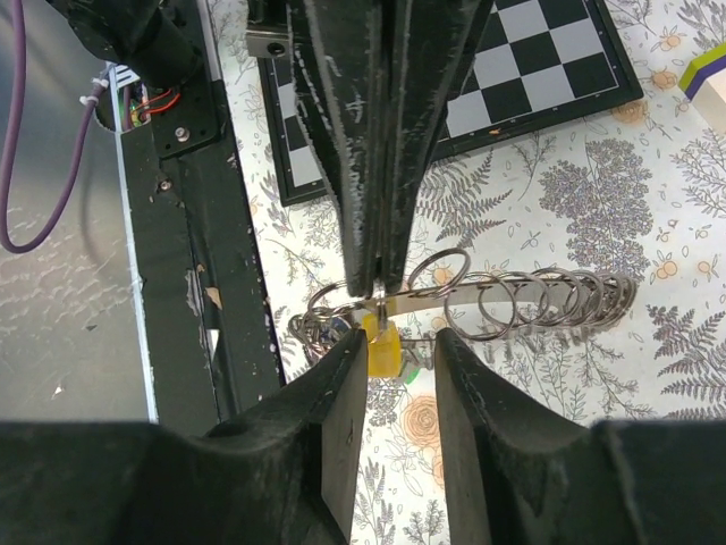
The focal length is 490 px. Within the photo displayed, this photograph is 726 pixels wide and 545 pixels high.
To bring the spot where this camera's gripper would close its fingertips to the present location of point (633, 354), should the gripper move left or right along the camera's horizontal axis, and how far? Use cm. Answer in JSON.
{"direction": "right", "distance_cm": 19.3}

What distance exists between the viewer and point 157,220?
49.8cm

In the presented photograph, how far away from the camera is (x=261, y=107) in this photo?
19.74 inches

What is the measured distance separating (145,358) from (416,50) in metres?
0.43

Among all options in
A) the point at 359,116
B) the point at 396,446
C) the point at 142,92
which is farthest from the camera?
the point at 142,92

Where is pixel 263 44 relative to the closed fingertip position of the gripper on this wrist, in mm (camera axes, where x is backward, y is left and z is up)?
(-22, 45, 98)

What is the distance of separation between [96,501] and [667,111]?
471mm

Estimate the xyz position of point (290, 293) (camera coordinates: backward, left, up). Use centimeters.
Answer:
(-44.3, 6.3, -1.9)

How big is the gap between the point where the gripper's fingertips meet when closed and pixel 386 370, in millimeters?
27

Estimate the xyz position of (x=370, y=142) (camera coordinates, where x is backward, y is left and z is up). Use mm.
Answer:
(-125, -2, 33)

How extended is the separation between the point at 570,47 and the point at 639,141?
99mm

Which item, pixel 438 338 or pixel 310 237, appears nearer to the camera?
pixel 438 338

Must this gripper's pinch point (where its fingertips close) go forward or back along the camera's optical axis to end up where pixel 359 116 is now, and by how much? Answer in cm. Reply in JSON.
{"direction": "back", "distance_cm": 2.5}

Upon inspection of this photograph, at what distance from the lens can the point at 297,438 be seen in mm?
70

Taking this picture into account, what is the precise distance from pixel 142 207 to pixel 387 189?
1.447ft

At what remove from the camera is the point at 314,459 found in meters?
0.07

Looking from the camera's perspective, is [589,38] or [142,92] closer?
[589,38]

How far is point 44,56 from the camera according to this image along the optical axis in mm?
604

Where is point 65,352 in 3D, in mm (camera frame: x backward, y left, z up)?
(-493, 286, -77)

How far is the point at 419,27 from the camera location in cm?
11.7

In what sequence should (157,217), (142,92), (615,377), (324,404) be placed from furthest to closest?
(142,92), (157,217), (615,377), (324,404)

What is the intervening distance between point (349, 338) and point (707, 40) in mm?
450

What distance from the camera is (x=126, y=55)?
453 millimetres

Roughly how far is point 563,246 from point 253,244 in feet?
0.90

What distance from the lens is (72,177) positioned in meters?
0.53

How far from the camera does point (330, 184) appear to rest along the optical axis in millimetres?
164

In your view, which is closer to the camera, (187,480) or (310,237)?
(187,480)
